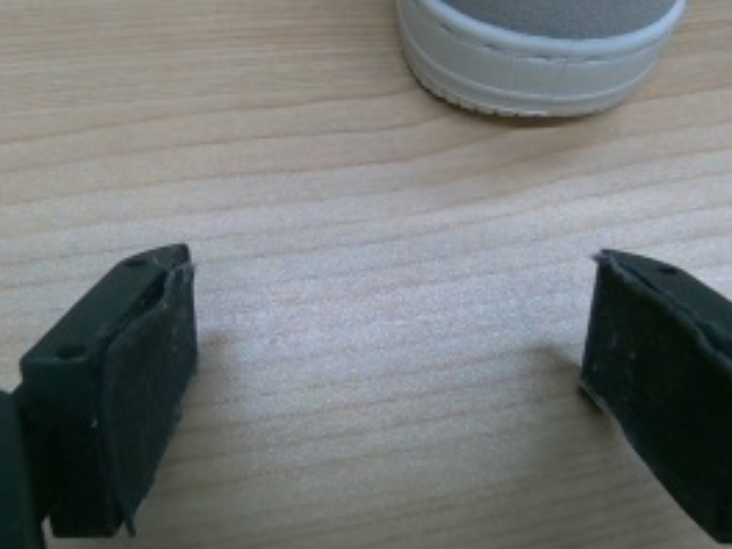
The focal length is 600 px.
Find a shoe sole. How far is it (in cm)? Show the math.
Pixel: (506, 73)
Edges: (398, 6), (648, 71)
Span in the image = √((648 − 398)² + (71 − 6)²) = 258 px
Physical span ≈ 5.4 cm
Distance from the camera = focal length × physical span ÷ span in the image = 600 × 5.4 ÷ 258 = 12.6 cm
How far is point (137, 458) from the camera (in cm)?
7.1
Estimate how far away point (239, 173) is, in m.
0.128
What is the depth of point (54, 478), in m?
0.065
